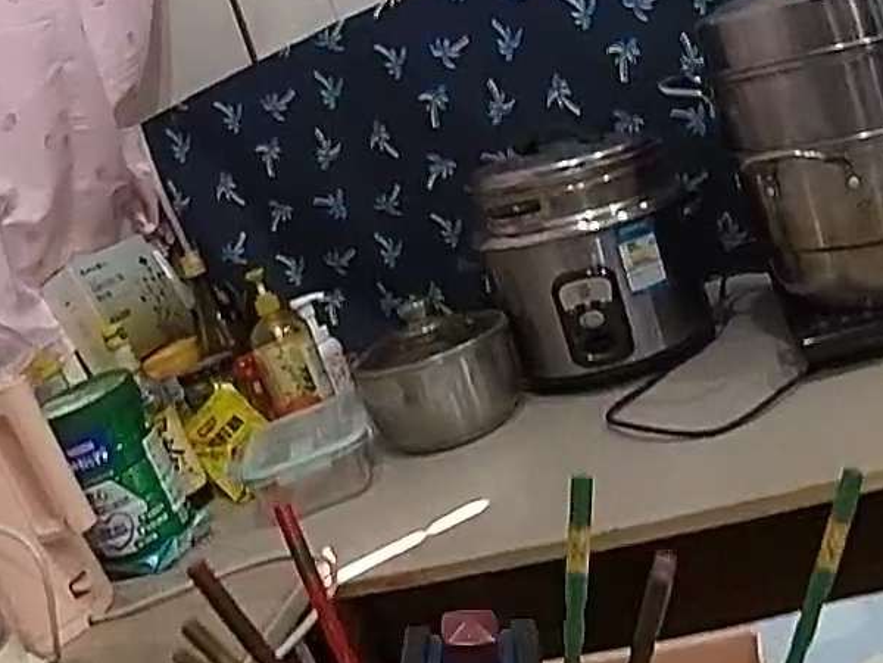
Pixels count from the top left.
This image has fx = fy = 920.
In image terms, which way, right or left, should the gripper shift to go from the rice cooker over to the red chopstick at (284, 514)?
Answer: Left
To shift a digital zoom from framing the rice cooker to framing the red chopstick at (284, 514), which horizontal direction must the view pan in the image, right or left?
Answer: Left
A robot ignoring depth compares the image sizes of the dark red-brown chopstick at (660, 569) and the rice cooker. Would it overestimate or underestimate the true size of the rice cooker relative to the dark red-brown chopstick at (660, 569)?
Answer: Underestimate
If this scene were split into depth-ordered layers for compositing, would the layer for the rice cooker sit above the layer for the dark red-brown chopstick at (660, 569)?
Answer: No
Which of the dark red-brown chopstick at (660, 569) or the rice cooker would a wiper moving upward from the image's bottom border reach sooner?
Answer: The dark red-brown chopstick
Cropping away the upper part of the picture bit by bit, which of the rice cooker or the red chopstick at (284, 514) is the last to remain?
Answer: The red chopstick
